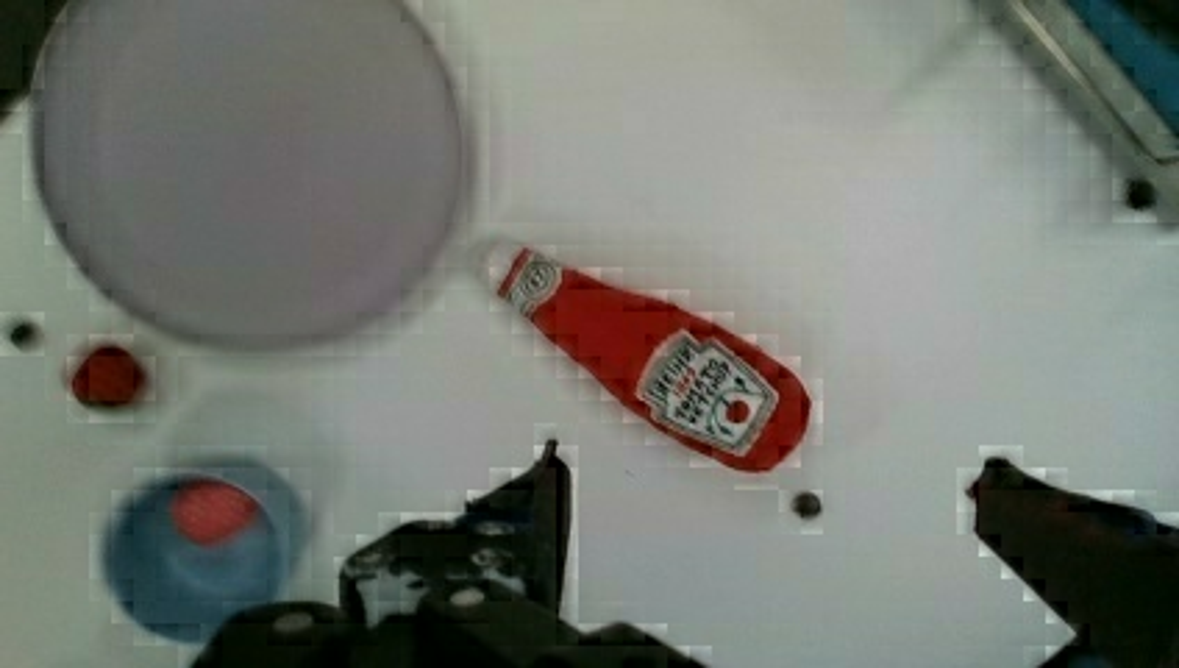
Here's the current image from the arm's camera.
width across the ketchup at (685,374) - 61 millimeters
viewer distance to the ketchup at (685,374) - 483 millimeters
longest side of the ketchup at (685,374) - 210 millimeters
